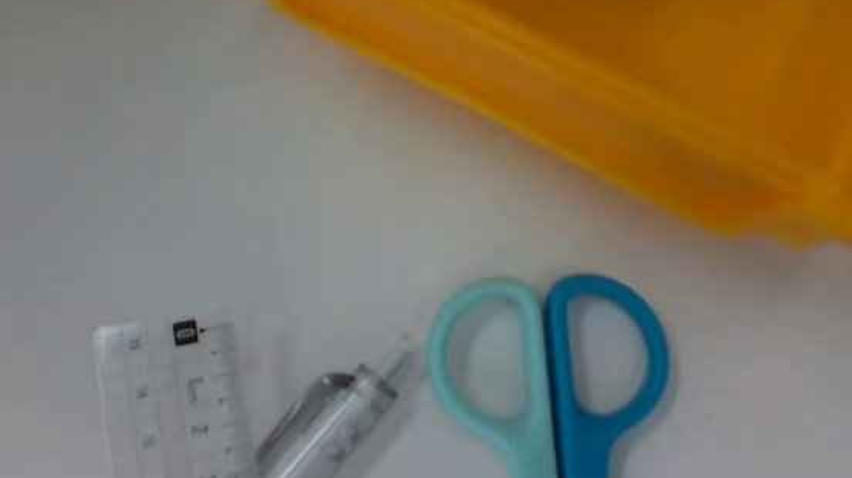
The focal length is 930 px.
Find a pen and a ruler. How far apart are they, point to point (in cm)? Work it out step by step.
Pen: at (327, 426), depth: about 21.3 cm
Ruler: at (173, 407), depth: about 21.5 cm
Difference across the image: about 3.6 cm
Depth difference = 21.5 - 21.3 = 0.2 cm
Straight-line distance = sqrt(difference across the image^2 + depth difference^2) = sqrt(3.6^2 + 0.2^2) = 3.6 cm
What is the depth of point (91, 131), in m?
0.23
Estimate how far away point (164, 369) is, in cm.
21.7
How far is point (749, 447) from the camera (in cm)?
21.2
